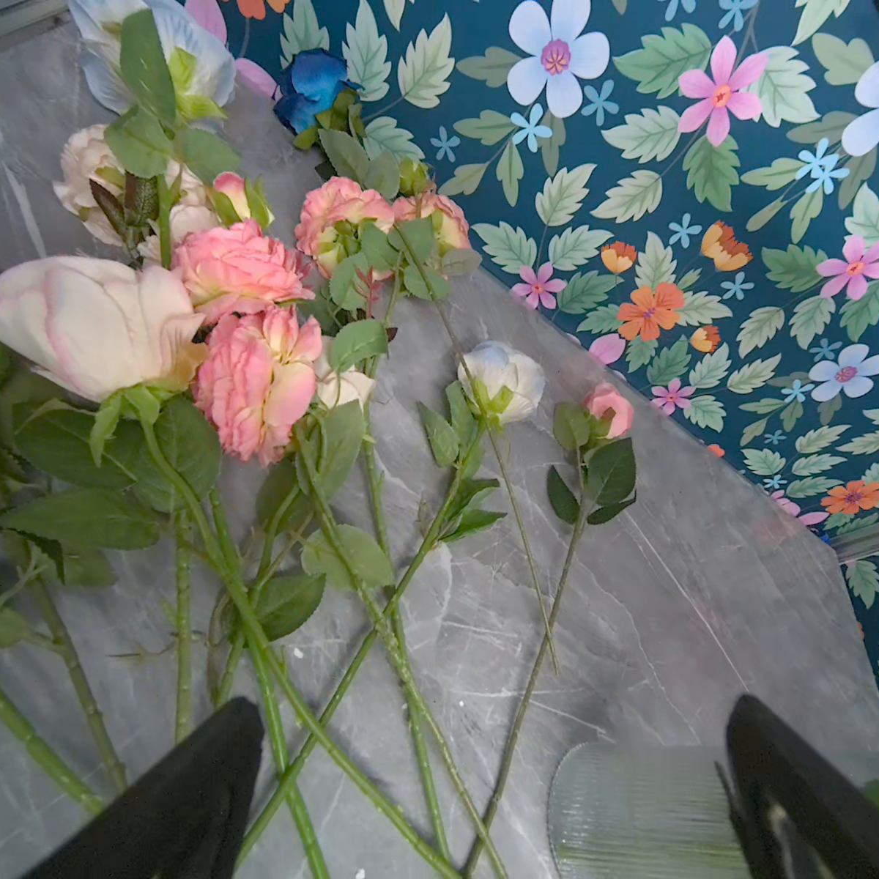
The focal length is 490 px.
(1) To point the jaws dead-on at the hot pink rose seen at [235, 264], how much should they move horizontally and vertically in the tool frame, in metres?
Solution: 0.133 metres to the left, 0.052 metres up.
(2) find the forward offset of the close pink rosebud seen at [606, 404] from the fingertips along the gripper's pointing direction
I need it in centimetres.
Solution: 40.0 centimetres.
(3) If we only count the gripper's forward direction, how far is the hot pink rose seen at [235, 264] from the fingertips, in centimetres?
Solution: 19.4 centimetres.
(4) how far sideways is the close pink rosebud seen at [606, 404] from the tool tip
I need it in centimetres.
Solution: 10.6 centimetres to the right.
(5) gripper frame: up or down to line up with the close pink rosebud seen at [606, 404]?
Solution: Down.
